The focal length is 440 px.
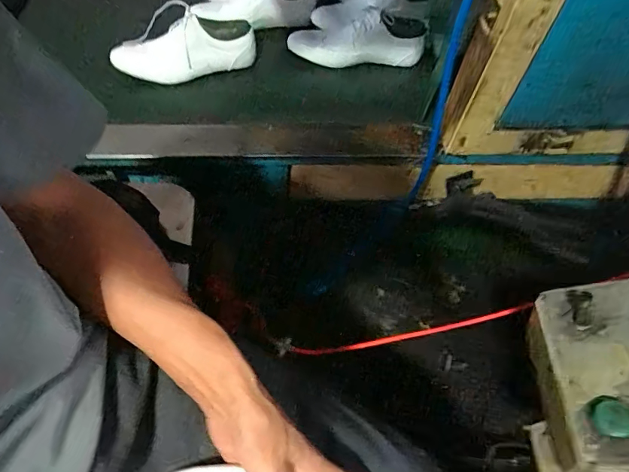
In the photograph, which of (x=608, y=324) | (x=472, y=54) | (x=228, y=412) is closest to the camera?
(x=228, y=412)

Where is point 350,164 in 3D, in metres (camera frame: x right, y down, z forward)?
(0.065, -0.132, 0.836)

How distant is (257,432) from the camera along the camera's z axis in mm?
363

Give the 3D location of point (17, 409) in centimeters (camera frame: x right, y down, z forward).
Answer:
(-20.6, 12.0, 29.2)

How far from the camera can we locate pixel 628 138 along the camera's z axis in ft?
2.855

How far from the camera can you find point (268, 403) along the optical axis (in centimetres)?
37.7

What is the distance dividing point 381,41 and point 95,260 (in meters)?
0.766

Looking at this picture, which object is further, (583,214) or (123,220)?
(583,214)

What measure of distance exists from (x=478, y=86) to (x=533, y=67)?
0.260 ft

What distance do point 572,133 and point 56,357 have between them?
0.886 m

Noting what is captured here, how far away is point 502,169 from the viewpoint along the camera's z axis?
0.894 m

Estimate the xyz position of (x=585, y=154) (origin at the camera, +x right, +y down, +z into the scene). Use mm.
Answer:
(518, -155, 893)

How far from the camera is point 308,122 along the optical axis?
2.937ft

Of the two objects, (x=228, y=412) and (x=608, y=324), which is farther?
(x=608, y=324)

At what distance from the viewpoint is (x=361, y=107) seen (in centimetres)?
86.8

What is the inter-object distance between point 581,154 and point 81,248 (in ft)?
2.939

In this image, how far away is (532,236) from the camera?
1025mm

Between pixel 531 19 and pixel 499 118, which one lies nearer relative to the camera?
pixel 531 19

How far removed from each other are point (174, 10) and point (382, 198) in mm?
551

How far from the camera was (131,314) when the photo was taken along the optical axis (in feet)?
1.249

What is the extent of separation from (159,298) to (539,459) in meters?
0.654

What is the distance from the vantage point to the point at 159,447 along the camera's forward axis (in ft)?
1.346

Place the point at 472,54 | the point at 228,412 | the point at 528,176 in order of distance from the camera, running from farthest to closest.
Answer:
the point at 528,176, the point at 472,54, the point at 228,412
